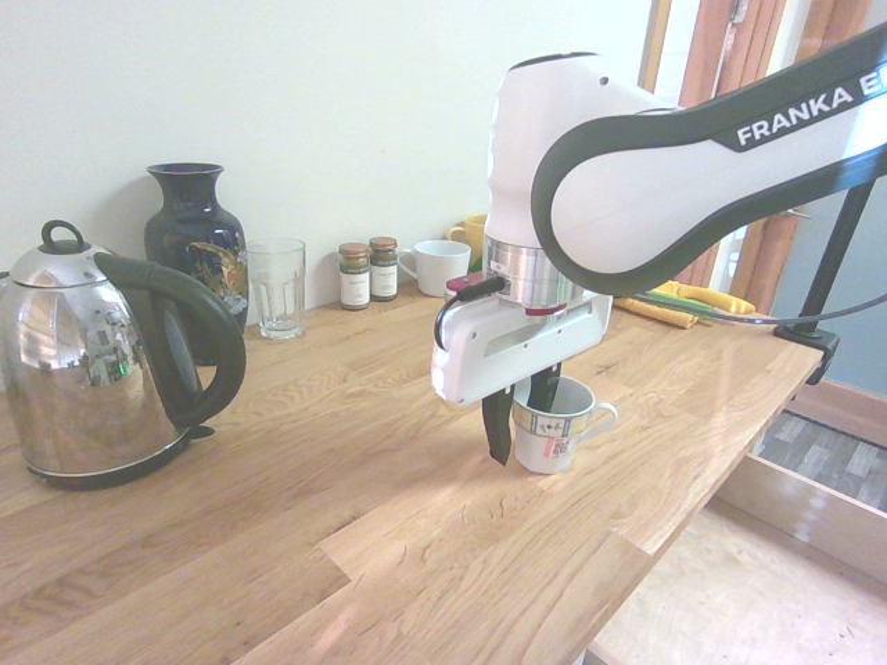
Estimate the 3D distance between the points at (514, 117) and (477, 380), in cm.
19.8
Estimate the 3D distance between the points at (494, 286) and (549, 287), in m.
0.04
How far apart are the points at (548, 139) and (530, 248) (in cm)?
7.8
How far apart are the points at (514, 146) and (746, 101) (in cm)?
16.5
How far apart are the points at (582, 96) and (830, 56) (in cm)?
15.6
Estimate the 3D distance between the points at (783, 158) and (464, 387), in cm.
25.8
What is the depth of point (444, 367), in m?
0.43
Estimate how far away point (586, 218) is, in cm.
28.5
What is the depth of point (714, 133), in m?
0.25
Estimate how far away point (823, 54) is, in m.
0.23
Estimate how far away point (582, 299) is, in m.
0.49
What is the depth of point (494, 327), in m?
0.42
